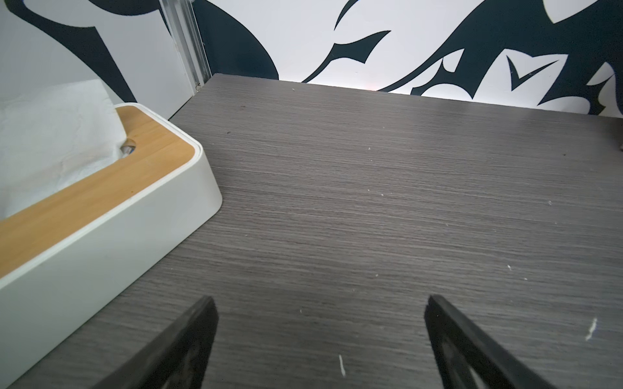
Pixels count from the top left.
The segment joining the surface at <148, 290> and the surface at <310, 206> has a length of 14.2 centimeters.
The segment joining the surface at <405, 18> and the surface at <368, 256> has a length of 37.3 centimeters.
The segment joining the surface at <215, 369> and the surface at <452, 350> has a length of 13.4 centimeters.
The surface at <405, 18> appears at a camera distance of 35.9 centimeters.
The camera is separated from the surface at <430, 290> by 17.1 centimeters.
Given the surface at <215, 369> and the surface at <310, 206>, the farther one from the lens is the surface at <310, 206>.
The camera is separated from the surface at <368, 256> by 18.7 centimeters.
From the lens, the surface at <148, 290> is about 16.1 centimeters away.
